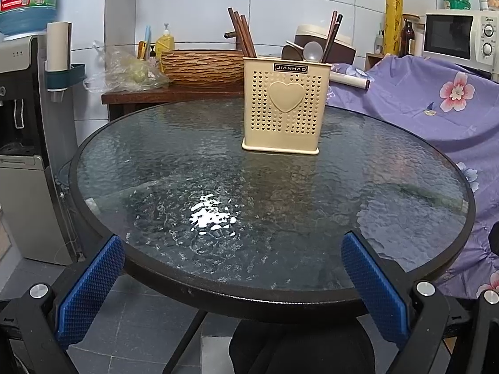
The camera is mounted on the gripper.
Do you know how wide the cream perforated utensil holder is?
[a] 131 millimeters
[b] 42 millimeters
[c] 232 millimeters
[d] 74 millimeters
Answer: [a]
Which is nearer in depth, the woven basket located at (x=184, y=66) or the cream perforated utensil holder?
[a] the woven basket
[b] the cream perforated utensil holder
Answer: [b]
